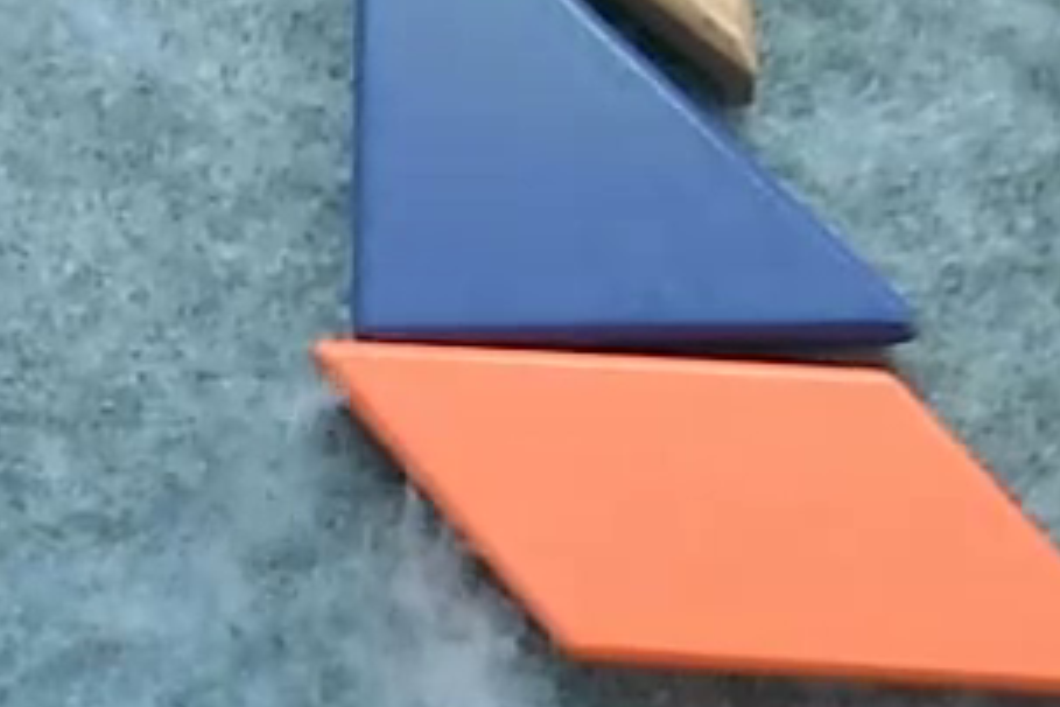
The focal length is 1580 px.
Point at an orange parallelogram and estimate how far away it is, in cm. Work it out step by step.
Location: (746, 519)
Edge pixels: (734, 669), (756, 362)
Apparent size = sqrt((756 - 734)^2 + (669 - 362)^2) = 308 px
Physical size: about 2.5 cm
Distance from the camera = focal length * physical size / apparent size = 1580 * 2.5 / 308 = 12.8 cm
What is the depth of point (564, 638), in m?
0.125
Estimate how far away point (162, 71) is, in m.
0.142
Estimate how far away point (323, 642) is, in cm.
13.5
